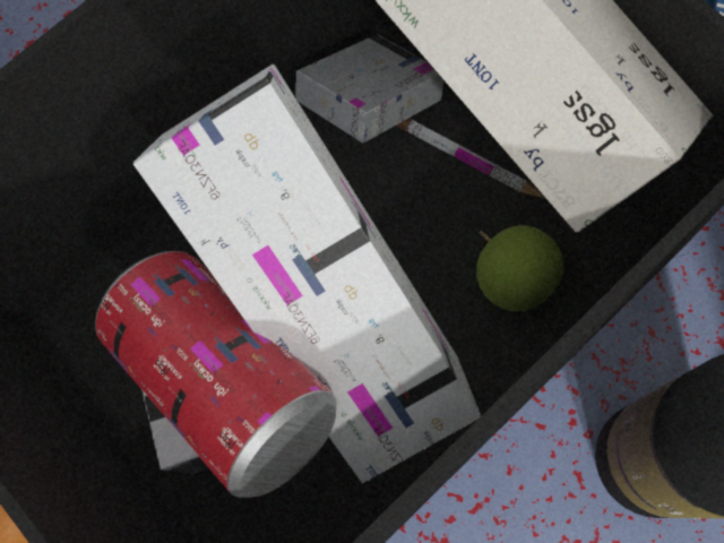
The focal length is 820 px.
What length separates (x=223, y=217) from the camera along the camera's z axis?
378 mm

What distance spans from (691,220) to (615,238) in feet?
0.746

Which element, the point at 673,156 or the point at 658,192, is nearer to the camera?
the point at 673,156

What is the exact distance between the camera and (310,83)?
582 millimetres

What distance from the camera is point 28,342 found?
1.945 feet

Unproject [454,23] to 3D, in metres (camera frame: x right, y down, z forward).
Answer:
(0.047, -0.127, 0.420)

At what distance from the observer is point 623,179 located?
0.407 m

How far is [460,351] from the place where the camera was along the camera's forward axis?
0.579 m

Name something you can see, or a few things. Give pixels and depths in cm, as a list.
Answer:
- can (215,373): 37.7 cm
- pencil (470,157): 61.0 cm
- box (310,269): 38.9 cm

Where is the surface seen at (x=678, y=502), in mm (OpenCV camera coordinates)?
(163, 119, 421)

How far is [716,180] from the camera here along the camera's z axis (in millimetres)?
491

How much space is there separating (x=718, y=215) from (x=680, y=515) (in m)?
0.240

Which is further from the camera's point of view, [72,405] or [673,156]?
[72,405]

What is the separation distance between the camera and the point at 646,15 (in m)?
0.432

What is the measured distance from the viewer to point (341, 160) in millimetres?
629

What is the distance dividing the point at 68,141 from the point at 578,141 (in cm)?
29.7

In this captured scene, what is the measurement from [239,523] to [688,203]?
368 mm

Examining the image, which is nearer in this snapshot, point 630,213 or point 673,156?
point 673,156
